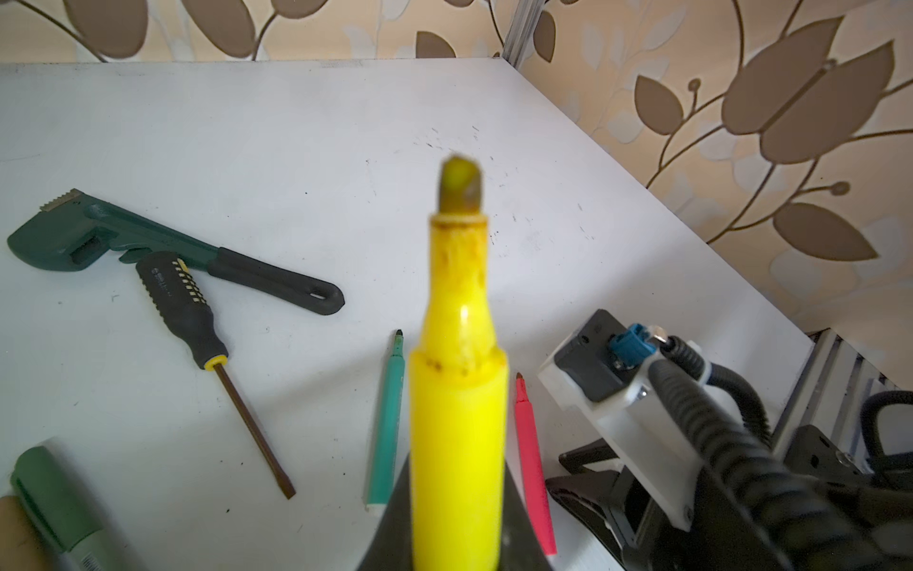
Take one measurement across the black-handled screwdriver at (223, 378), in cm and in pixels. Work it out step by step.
Physical size: about 18.7 cm
Edges: (151, 253), (292, 496)
Apparent size = sqrt((292 - 151)^2 + (496 - 253)^2) = 281 px
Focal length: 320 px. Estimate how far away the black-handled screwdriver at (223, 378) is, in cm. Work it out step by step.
Depth = focal length * physical size / apparent size = 320 * 18.7 / 281 = 21.3 cm
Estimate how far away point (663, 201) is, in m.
0.579
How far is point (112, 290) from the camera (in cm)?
23.4
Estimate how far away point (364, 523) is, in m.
0.201
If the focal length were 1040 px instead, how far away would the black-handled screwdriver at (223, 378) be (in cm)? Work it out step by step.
Depth = focal length * physical size / apparent size = 1040 * 18.7 / 281 = 69.2 cm
